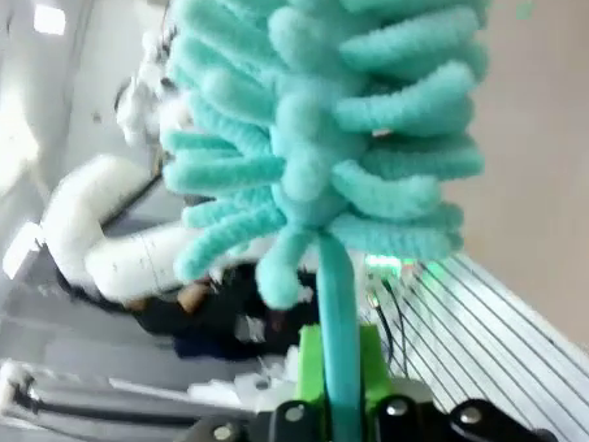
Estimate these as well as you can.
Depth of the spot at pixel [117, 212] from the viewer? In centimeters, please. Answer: Maybe 92.6 cm.
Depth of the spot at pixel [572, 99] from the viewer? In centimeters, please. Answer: Maybe 44.0 cm.
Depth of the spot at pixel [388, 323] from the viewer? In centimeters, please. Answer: Maybe 93.5 cm.
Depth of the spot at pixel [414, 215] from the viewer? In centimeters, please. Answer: Maybe 10.3 cm.
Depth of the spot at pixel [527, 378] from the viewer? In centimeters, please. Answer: Maybe 47.6 cm.
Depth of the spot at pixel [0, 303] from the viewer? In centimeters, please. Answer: Maybe 373.8 cm.
